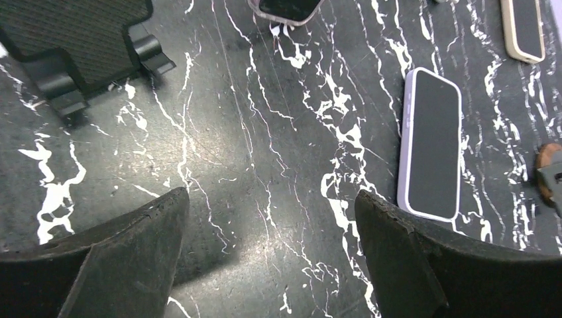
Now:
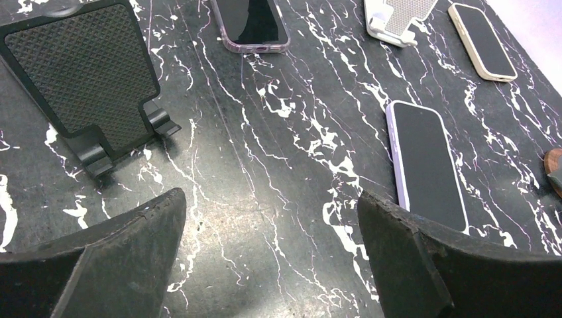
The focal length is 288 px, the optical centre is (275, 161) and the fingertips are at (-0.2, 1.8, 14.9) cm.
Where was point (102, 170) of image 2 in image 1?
[72, 109]
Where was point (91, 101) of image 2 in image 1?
[55, 14]
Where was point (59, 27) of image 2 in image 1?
out of view
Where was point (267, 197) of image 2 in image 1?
[265, 160]
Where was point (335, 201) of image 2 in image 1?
[335, 172]
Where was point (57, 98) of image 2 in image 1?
[4, 4]
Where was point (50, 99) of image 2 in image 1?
out of view
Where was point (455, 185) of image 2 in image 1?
[456, 171]
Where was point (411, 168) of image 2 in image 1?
[419, 147]
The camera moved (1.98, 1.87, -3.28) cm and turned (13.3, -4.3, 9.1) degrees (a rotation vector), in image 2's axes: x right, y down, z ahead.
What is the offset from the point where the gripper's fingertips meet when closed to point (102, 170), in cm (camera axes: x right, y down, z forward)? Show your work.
Same point in image 1: (72, 109)
Lens distortion: small
With the camera's turn undone = (72, 109) rotated by (-13.3, 4.3, -9.1) degrees = (103, 206)
Shift in y = 206 - 170 = 36 px
Pixels from centre = 206 - 161 = 45 px
Depth = (focal length * move down - pixels from centre * move ahead) / shift = (288 * 1.87 - 45 * (-3.28)) / 36 = (538.56 - (-147.6)) / 36 = 686.16 / 36 = 19.1 cm
Right of the camera = (x - centre x) * depth / focal length = (102 - 275) * 19.1 / 288 = -11.5 cm
Down from the camera = (y - centre y) * depth / focal length = (170 - 161) * 19.1 / 288 = 0.6 cm
From the fingertips = (right, down, depth) - fingertips = (-11.5, 0.6, 19.1) - (-0.2, 1.8, 14.9) = (-11.3, -1.2, 4.2) cm
Would the fingertips close on that exact spot? no
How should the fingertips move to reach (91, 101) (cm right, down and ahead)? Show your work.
Same point in image 1: (55, 14)
Lens distortion: small
With the camera's turn undone = (55, 14) rotated by (-13.3, 4.3, -9.1) degrees = (88, 125)
Shift in y = 125 - 101 = 24 px
Pixels from centre = 125 - 161 = -36 px
Depth = (focal length * move down - pixels from centre * move ahead) / shift = (288 * 1.87 - (-36) * (-3.28)) / 24 = (538.56 - 118.08) / 24 = 420.48 / 24 = 17.5 cm
Right of the camera = (x - centre x) * depth / focal length = (91 - 275) * 17.5 / 288 = -11.2 cm
Down from the camera = (y - centre y) * depth / focal length = (101 - 161) * 17.5 / 288 = -3.6 cm
From the fingertips = (right, down, depth) - fingertips = (-11.2, -3.6, 17.5) - (-0.2, 1.8, 14.9) = (-11.0, -5.4, 2.6) cm
Would the fingertips close on that exact spot? no
